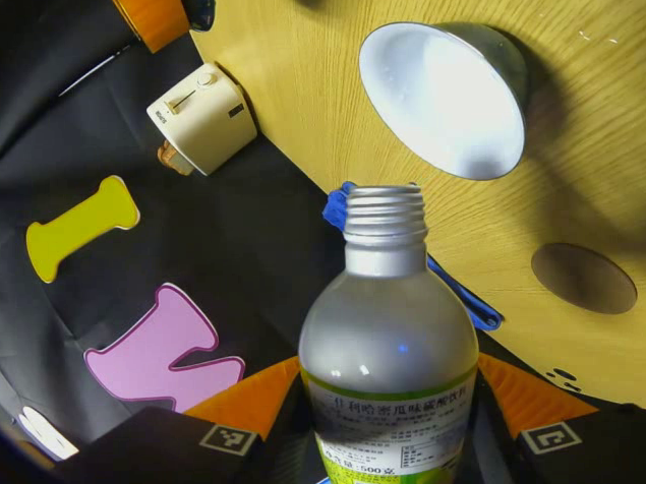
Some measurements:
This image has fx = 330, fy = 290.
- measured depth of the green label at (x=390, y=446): 8.9 cm.
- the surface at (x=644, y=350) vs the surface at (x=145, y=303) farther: The surface at (x=145, y=303).
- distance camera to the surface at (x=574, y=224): 16.0 cm.
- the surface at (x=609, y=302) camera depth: 18.6 cm.
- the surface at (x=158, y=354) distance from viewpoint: 45.6 cm.
